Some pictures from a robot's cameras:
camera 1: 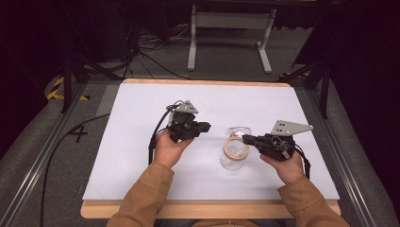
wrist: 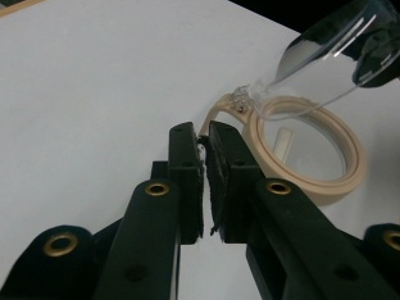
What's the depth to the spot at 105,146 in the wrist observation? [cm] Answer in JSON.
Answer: {"result_cm": 25.5}
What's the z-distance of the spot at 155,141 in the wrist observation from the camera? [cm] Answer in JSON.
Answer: {"result_cm": 27.3}
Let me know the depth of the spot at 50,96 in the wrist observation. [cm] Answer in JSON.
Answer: {"result_cm": 27.4}
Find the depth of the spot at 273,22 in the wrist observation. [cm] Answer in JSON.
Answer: {"result_cm": 47.6}
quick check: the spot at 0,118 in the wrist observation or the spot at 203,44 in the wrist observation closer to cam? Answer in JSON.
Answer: {"result": "spot at 0,118 in the wrist observation"}
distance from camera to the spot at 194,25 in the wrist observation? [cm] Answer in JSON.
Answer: {"result_cm": 41.9}
